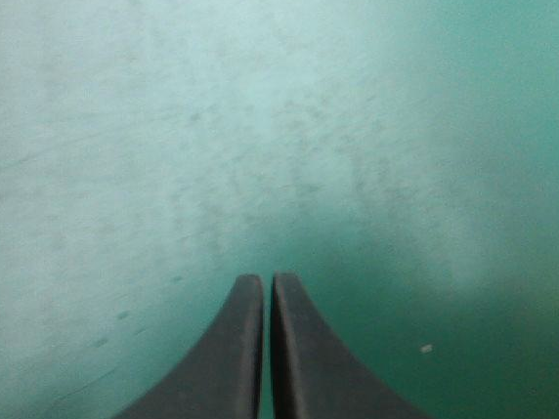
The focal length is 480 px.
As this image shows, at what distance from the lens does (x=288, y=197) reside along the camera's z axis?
1.027 ft

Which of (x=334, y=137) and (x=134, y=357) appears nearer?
(x=134, y=357)

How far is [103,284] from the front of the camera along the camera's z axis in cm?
23.7

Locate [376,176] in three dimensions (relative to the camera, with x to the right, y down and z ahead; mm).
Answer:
(69, -24, 343)

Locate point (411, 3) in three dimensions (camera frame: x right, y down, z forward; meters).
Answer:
(0.105, -0.164, 0.382)

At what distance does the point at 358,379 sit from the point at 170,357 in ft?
0.607

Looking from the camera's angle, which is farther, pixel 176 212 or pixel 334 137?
pixel 334 137

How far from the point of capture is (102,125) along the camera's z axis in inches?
10.37

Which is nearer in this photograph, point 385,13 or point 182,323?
point 182,323

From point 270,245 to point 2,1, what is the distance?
0.203 meters

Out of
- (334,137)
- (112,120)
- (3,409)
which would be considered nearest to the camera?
(3,409)

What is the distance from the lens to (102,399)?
22.1 cm

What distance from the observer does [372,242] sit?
32.3 cm

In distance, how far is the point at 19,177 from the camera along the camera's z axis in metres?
0.233

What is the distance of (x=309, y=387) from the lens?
0.238ft

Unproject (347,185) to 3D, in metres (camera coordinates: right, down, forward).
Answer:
(0.047, -0.017, 0.337)

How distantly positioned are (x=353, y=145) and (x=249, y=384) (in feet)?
0.948

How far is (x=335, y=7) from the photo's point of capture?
14.95 inches

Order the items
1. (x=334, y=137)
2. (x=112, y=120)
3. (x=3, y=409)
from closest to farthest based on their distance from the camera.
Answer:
(x=3, y=409) < (x=112, y=120) < (x=334, y=137)

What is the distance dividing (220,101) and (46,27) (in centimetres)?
10.7

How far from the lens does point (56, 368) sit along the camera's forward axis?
0.215m

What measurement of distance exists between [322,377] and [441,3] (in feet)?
1.254
